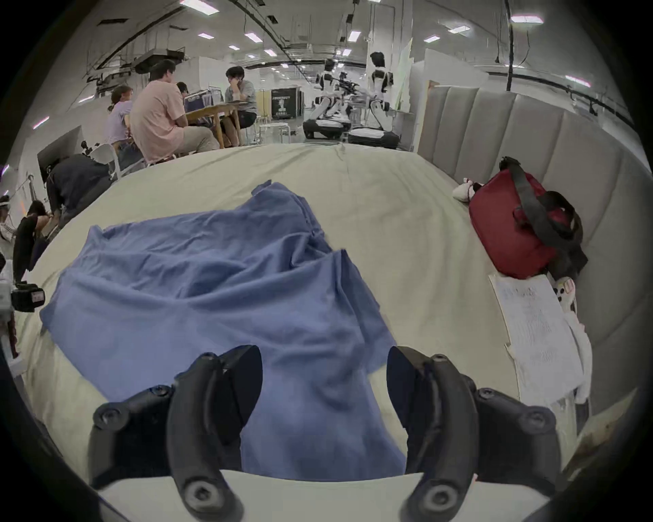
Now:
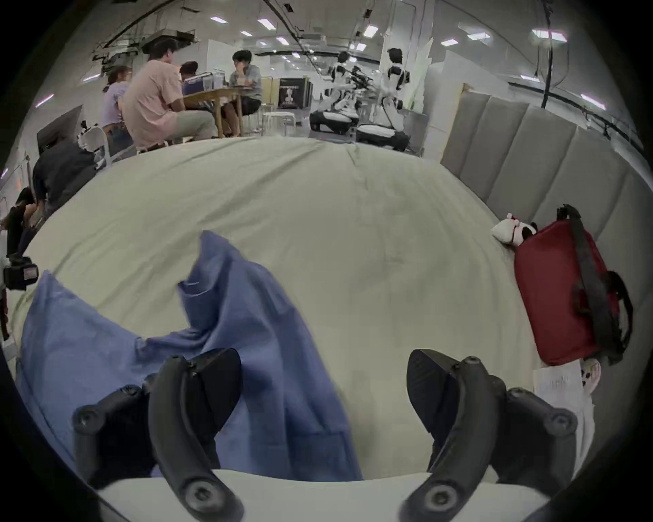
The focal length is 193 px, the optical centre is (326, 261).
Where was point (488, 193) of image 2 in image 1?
[454, 169]
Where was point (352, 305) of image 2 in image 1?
[336, 225]
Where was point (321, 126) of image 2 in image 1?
[315, 134]
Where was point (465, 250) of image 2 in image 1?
[423, 203]
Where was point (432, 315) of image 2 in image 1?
[389, 231]
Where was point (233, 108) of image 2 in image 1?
[231, 122]
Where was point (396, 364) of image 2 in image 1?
[364, 251]
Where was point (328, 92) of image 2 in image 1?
[318, 100]
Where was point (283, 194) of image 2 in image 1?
[289, 179]
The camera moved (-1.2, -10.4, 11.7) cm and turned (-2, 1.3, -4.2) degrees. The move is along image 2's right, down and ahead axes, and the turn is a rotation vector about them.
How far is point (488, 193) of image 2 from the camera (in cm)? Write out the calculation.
Match in image 1: (454, 169)
Lens distortion: too large to triangulate
Estimated depth ~ 39.3 cm
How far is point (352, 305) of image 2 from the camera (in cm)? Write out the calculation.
Match in image 1: (336, 225)
Lens distortion: small
Without the rotation = (336, 225) rotated by (2, -1.3, 4.2) degrees = (335, 219)
Parallax in y = 219 - 305 = -86 px
Pixels from centre = 219 - 261 = -42 px
Depth = (focal length * move down - pixels from centre * move ahead) / parallax = (193 * (-10.4) - (-42) * 11.7) / (-86) = (-2007.2 - (-491.4)) / (-86) = -1515.8 / (-86) = 17.6 cm
